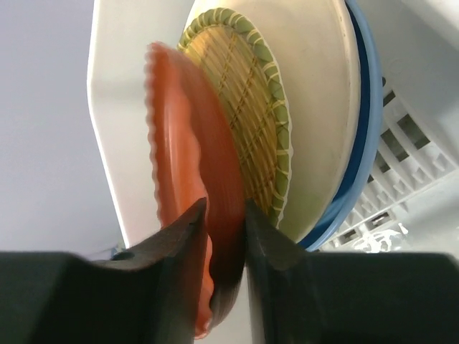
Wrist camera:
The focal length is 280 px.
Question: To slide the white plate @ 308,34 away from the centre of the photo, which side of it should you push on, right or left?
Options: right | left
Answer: left

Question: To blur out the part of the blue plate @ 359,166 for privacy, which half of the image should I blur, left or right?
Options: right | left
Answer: right

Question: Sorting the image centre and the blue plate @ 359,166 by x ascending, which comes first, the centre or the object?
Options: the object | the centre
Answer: the centre

